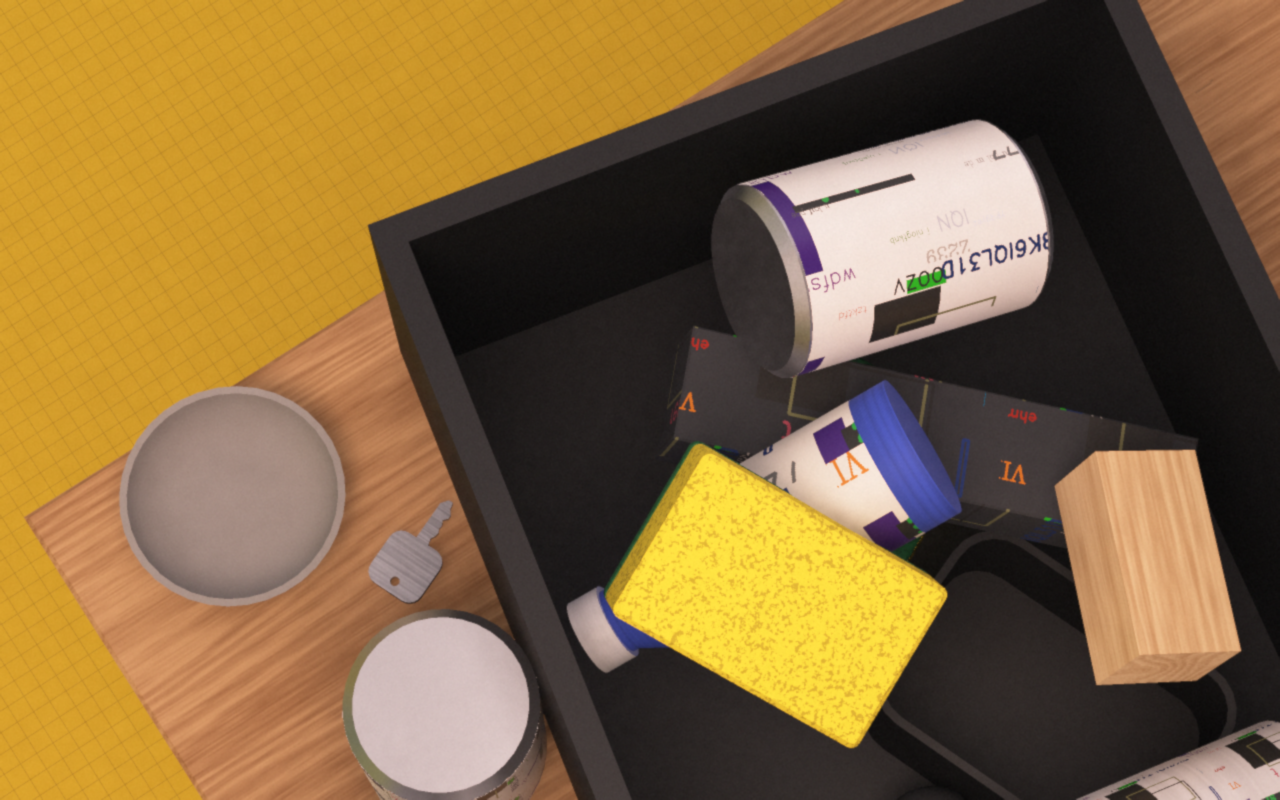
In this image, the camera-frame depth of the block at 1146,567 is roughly 1.12 m.
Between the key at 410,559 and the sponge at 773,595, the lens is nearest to the sponge.
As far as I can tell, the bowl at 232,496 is 1.27 m from the camera.
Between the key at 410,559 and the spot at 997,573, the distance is 0.24 m.
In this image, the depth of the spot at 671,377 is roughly 1.19 m.
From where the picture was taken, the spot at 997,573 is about 1.26 m away.
